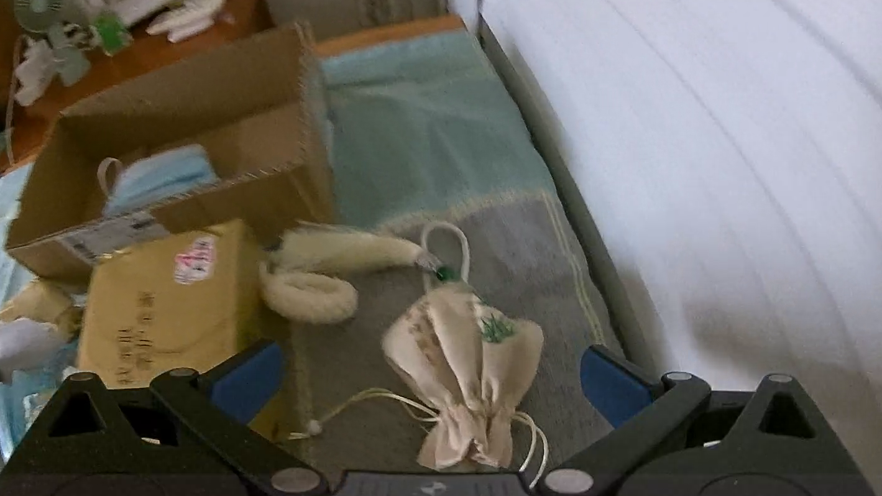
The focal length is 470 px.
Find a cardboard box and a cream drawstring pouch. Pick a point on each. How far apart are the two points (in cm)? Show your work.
Cardboard box: at (247, 100), depth ~ 31.9 cm
Cream drawstring pouch: at (465, 358), depth ~ 17.5 cm
Gap in the image plane ~ 21.4 cm
Depth gap = 31.9 - 17.5 = 14.4 cm
Total distance = sqrt(gap in the image plane**2 + depth gap**2) = sqrt(21.4**2 + 14.4**2) = 25.8 cm
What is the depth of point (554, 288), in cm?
22.8
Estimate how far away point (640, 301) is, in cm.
21.9
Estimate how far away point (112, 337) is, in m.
0.173
